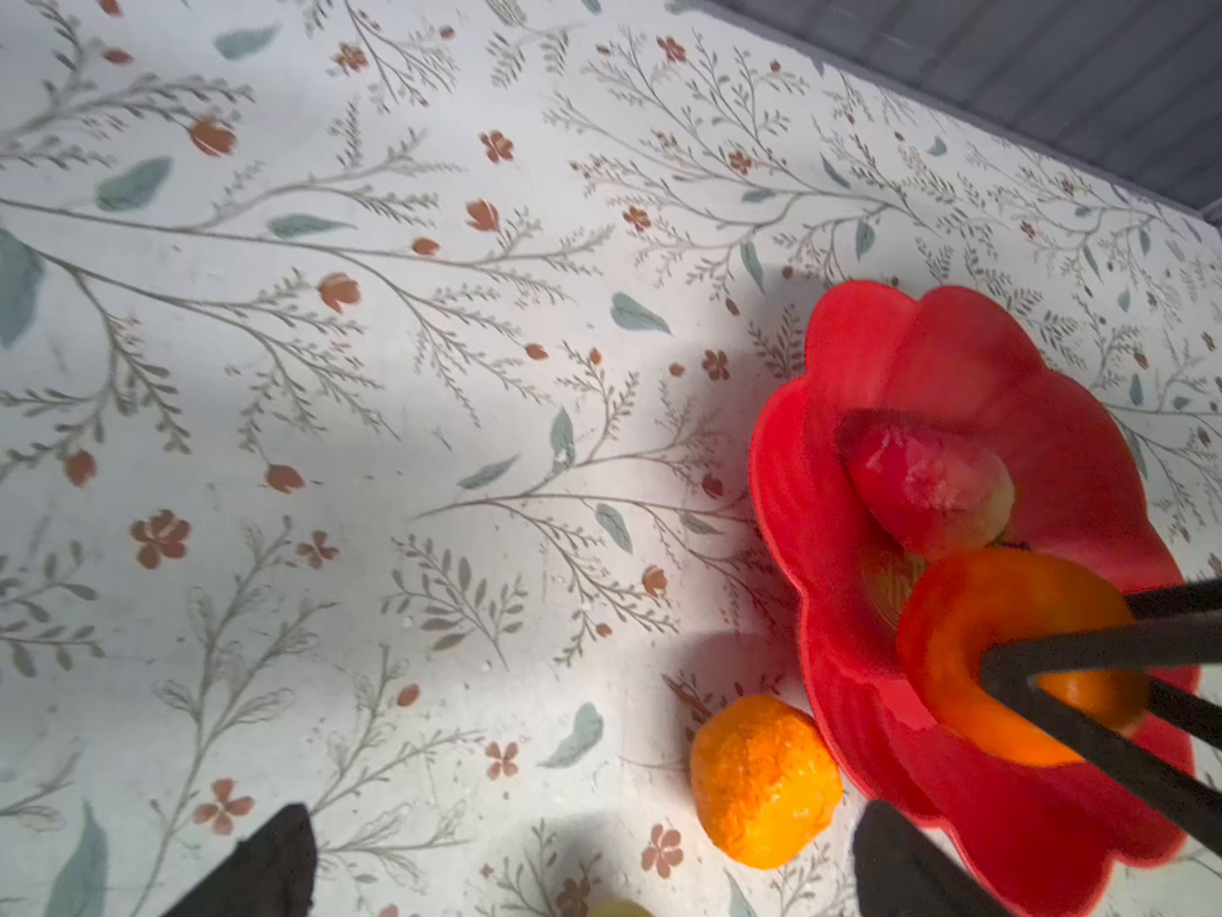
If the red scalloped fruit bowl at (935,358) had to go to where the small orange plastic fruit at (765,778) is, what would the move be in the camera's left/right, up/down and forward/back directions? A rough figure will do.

123 mm to the left, then 153 mm down, then 113 mm back

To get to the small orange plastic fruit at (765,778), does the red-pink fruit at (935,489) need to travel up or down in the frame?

down

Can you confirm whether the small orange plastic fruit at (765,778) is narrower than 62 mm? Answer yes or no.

yes

